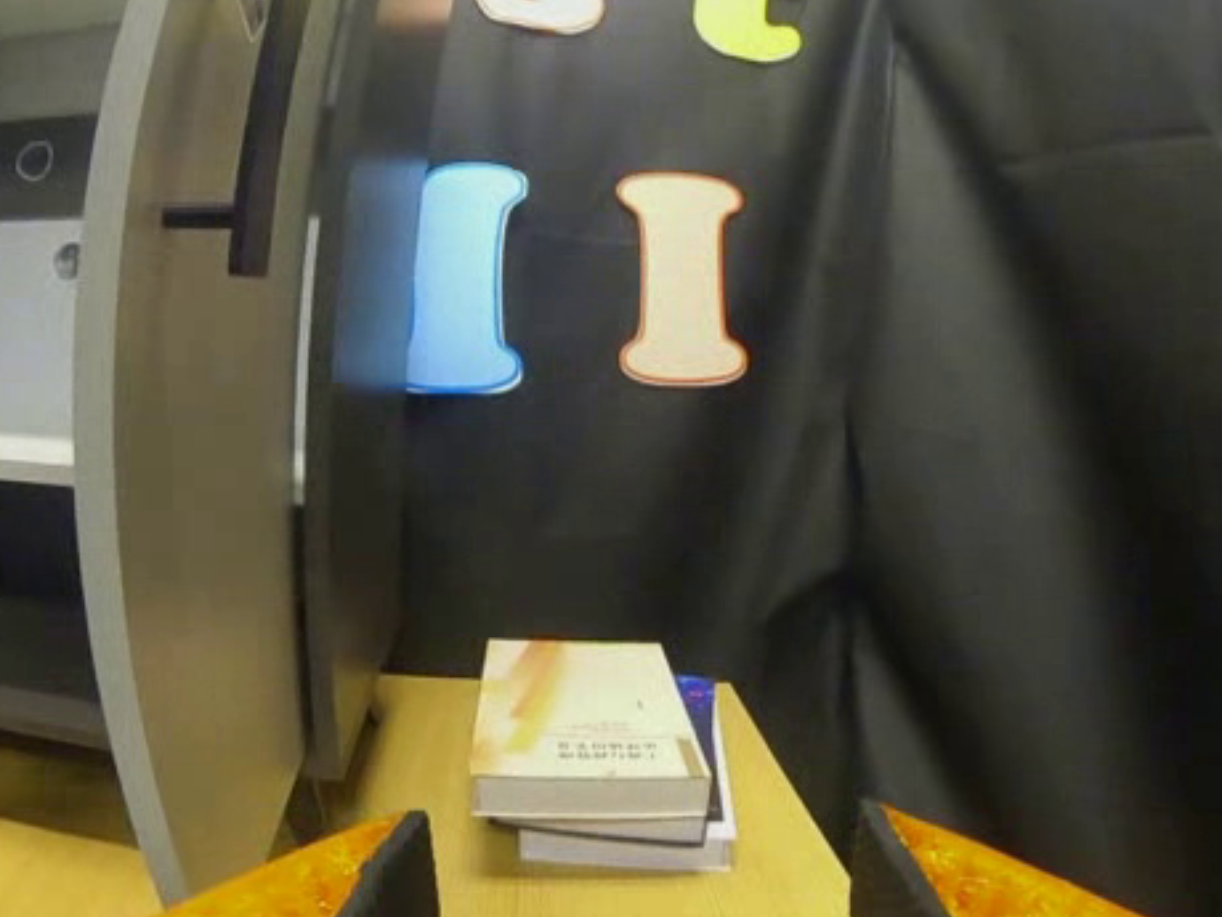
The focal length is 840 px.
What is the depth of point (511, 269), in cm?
101.4
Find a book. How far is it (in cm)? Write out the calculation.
Pixel: (588, 742)
Endpoints: (477, 722), (699, 746)
Apparent size = sqrt((699 - 477)^2 + (746 - 722)^2) = 223 px
Actual size: about 18.2 cm
Distance = focal length * actual size / apparent size = 840 * 18.2 / 223 = 68.6 cm
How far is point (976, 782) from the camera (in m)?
0.880
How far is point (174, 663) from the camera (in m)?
0.283
